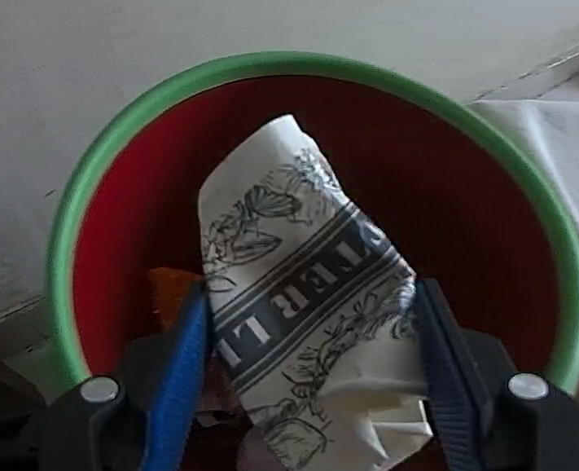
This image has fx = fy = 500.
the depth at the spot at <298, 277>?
Approximately 0.117 m
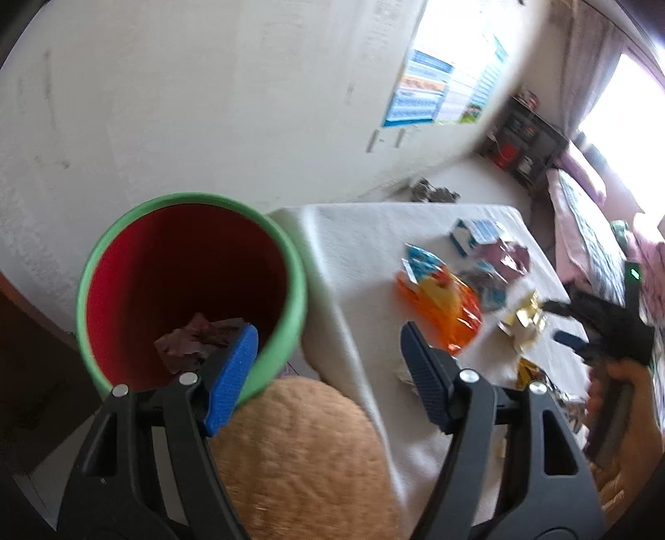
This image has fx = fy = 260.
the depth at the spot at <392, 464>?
Approximately 0.170 m
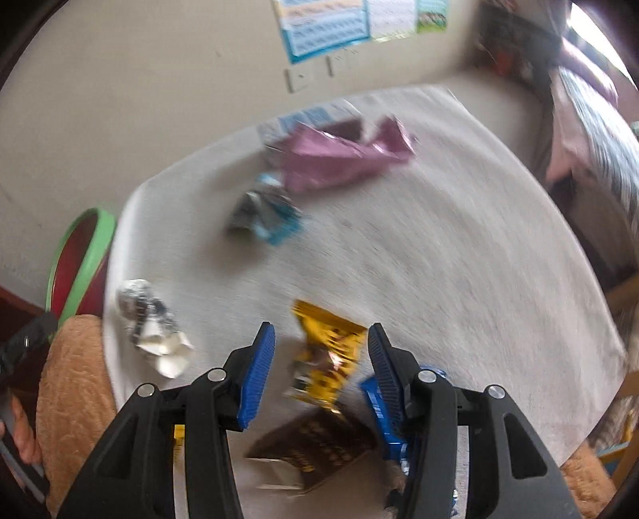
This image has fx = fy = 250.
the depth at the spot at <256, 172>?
Approximately 0.259 m
